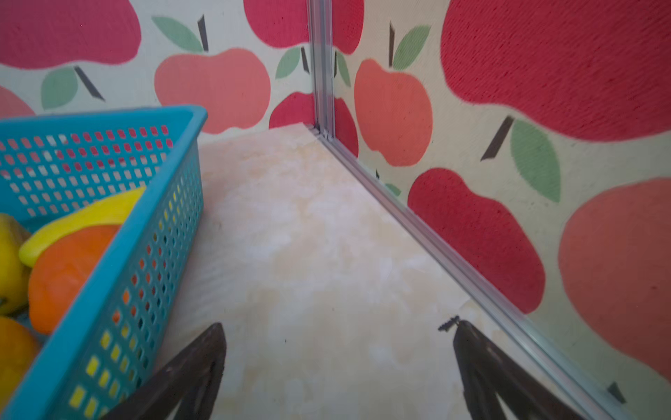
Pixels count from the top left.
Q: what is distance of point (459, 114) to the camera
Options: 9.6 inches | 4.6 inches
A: 9.6 inches
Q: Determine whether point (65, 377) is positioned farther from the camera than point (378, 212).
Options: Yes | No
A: No
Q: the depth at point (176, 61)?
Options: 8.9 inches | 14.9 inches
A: 14.9 inches
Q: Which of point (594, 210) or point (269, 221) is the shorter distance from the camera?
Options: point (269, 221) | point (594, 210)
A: point (594, 210)
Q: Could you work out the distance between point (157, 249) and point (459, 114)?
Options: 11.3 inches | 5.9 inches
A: 11.3 inches
